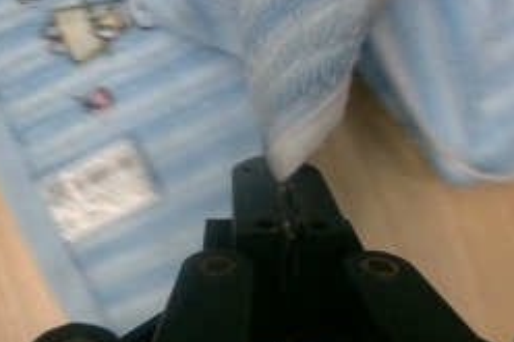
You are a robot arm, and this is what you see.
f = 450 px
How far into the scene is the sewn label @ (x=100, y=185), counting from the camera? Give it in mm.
Approximately 177mm
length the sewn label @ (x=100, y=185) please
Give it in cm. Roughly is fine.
Approximately 4cm
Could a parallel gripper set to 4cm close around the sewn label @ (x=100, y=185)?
Yes
